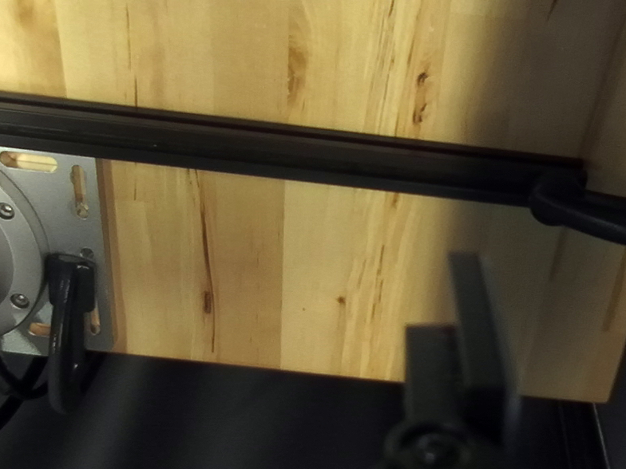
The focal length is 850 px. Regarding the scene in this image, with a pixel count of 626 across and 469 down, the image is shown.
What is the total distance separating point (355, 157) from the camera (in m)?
0.402

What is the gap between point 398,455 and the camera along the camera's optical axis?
3.91 inches

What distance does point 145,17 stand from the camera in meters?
0.398

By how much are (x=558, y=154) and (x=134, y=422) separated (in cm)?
41.2

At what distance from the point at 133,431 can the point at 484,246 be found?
0.351 m

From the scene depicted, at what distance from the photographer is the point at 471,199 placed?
1.322 feet

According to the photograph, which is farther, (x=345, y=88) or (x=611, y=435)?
(x=611, y=435)

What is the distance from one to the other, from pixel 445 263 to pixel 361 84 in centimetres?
10.5

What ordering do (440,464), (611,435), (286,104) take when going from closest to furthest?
(440,464)
(286,104)
(611,435)

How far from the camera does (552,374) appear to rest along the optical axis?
0.471 metres

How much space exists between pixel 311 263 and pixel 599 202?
0.153 meters

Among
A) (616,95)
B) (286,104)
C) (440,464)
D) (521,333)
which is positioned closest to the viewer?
(440,464)

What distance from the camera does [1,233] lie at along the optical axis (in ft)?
1.468

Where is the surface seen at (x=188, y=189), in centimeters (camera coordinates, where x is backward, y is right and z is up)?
(-43.8, -6.2, 2.2)

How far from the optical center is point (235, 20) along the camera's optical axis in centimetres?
39.3

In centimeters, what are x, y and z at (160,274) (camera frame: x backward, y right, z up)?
(-46.8, -8.2, -2.2)

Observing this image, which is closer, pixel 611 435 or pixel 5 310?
pixel 5 310

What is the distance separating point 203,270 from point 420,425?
1.202ft

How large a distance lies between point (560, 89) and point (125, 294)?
25.5cm

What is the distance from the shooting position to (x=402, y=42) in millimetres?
387

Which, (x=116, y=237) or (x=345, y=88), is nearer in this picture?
(x=345, y=88)

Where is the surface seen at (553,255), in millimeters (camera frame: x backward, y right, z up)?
(-431, 125, -11)

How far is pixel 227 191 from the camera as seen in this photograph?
0.436 metres
